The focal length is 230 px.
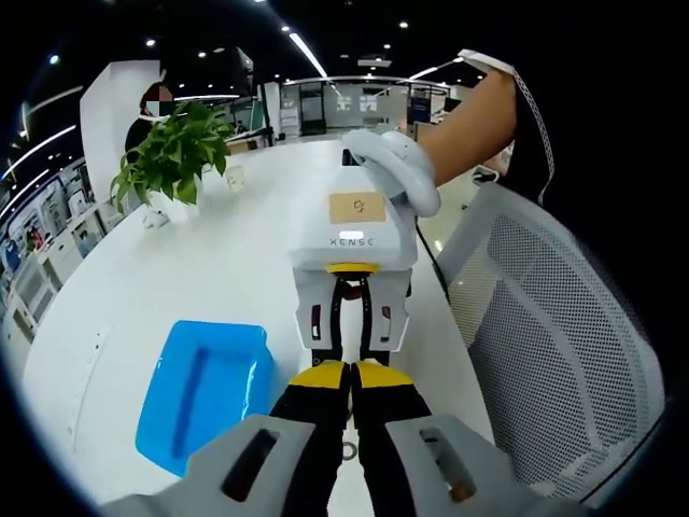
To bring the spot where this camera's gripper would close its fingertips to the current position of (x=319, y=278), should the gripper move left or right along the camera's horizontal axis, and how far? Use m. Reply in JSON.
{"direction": "left", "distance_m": 0.024}

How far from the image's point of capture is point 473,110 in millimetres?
197

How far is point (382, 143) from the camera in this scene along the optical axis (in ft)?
0.33

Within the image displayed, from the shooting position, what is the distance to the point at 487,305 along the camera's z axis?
27.2cm

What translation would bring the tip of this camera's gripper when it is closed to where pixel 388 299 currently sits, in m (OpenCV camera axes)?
(0.025, -0.029, 0.044)

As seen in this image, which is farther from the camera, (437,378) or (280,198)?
(280,198)

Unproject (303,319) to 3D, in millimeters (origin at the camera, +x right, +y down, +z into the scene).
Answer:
(-33, 45, 162)

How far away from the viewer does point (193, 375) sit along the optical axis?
19.4 cm

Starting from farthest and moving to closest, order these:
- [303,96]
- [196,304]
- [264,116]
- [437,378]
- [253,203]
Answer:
[303,96] → [264,116] → [253,203] → [196,304] → [437,378]

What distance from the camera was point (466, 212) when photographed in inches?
11.95

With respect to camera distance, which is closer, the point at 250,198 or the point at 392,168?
the point at 392,168

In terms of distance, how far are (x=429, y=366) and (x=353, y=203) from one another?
20.1 centimetres

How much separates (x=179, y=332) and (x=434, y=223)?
6.905 feet

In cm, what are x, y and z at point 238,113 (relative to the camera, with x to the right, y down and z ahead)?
(-304.1, -403.2, 482.6)

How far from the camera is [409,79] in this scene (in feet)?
15.32

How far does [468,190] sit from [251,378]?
330.2 cm

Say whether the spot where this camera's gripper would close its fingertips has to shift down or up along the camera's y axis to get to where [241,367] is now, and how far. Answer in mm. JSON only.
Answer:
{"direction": "down", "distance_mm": 63}

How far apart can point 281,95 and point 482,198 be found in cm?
689.5

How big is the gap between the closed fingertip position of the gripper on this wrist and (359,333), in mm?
145

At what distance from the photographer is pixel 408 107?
5.05 metres

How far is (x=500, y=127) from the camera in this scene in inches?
7.72

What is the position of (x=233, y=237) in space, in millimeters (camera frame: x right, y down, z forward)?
(-247, -46, 444)

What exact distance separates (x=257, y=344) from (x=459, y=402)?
0.21 meters

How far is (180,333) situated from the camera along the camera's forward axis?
19.7 centimetres

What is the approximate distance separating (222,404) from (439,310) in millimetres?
284

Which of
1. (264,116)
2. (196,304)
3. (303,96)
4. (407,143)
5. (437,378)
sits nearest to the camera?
(407,143)

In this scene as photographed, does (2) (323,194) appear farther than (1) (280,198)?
No
